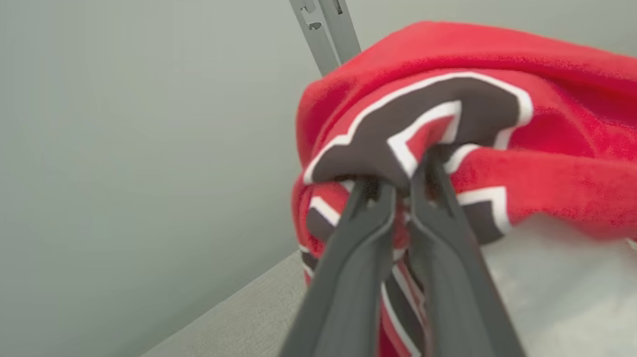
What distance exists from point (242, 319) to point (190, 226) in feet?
1.021

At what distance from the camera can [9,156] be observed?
1.787 feet

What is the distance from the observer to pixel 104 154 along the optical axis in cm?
58.7

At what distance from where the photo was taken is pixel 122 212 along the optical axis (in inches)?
25.29

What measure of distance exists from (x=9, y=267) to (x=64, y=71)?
0.923 feet

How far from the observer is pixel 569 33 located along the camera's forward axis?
2.669 feet

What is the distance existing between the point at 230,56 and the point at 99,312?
1.466 feet

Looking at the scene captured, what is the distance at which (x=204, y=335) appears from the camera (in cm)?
42.4

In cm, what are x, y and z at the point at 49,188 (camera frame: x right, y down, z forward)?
(-33.5, 1.1, 58.4)

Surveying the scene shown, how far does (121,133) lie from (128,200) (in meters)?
0.103

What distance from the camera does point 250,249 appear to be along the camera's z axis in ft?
2.525

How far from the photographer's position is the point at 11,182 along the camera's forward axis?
1.843ft

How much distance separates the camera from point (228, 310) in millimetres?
435

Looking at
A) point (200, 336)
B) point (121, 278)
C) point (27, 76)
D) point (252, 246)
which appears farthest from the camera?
point (252, 246)

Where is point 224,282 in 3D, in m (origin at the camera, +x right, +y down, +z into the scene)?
(-0.158, 0.178, 0.784)

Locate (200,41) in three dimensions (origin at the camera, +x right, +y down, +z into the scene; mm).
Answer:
(-152, -178, 557)

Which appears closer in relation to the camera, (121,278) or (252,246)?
(121,278)

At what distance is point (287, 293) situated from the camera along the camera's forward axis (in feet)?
1.382

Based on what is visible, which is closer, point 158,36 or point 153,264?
point 158,36

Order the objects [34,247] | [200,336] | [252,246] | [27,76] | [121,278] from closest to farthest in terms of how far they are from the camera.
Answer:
[200,336] < [27,76] < [34,247] < [121,278] < [252,246]

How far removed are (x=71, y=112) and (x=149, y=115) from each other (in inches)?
3.32

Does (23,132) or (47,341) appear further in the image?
(47,341)

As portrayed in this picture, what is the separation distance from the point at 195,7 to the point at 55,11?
5.69 inches
